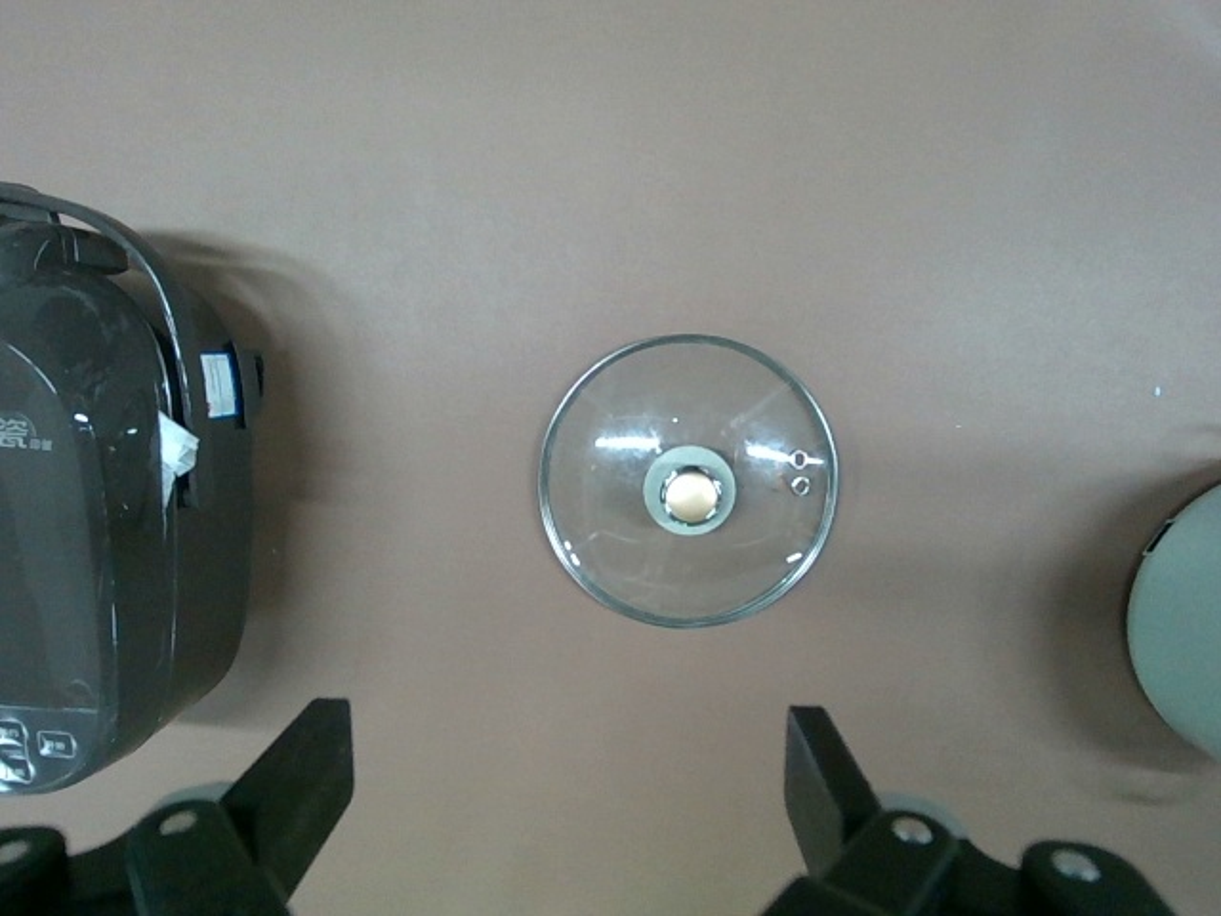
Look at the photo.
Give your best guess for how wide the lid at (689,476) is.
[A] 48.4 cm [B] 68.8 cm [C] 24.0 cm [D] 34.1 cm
C
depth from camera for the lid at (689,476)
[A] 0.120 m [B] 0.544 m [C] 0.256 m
B
